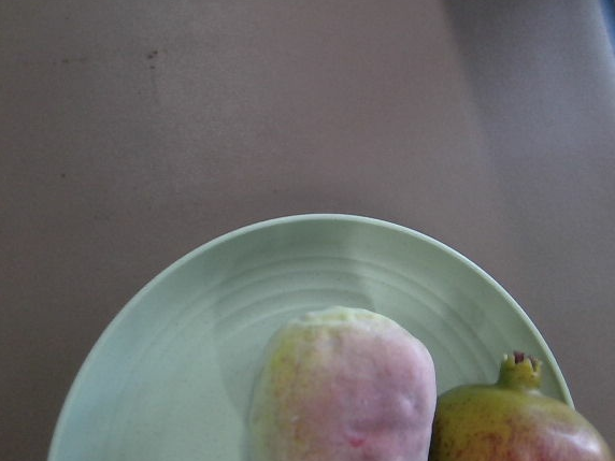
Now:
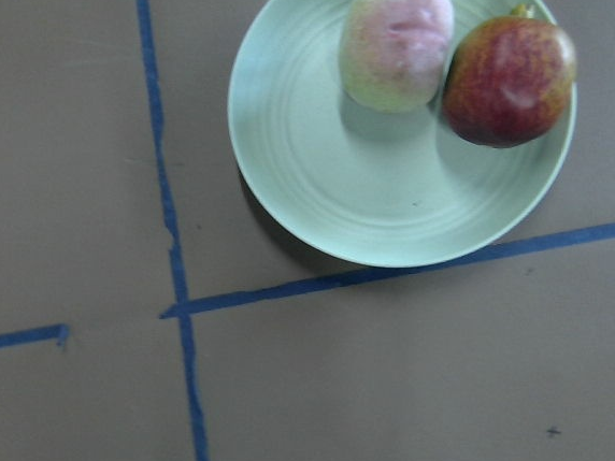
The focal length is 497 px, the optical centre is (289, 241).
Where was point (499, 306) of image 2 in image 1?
out of view
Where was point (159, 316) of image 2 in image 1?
out of view
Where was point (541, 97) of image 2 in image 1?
out of view
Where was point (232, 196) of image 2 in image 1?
out of view
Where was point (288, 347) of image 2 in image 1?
out of view
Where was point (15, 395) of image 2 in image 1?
out of view
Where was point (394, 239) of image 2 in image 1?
out of view
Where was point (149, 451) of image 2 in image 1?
out of view
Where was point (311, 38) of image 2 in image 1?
[197, 339]
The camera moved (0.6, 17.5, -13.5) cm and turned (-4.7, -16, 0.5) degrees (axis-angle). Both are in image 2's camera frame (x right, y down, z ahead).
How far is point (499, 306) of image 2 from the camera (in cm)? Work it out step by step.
Same point in image 1: out of view, so can't triangulate
Depth ≈ 34.3 cm
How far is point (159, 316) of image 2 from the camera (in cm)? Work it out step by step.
Same point in image 1: out of view, so can't triangulate
Depth ≈ 36.7 cm
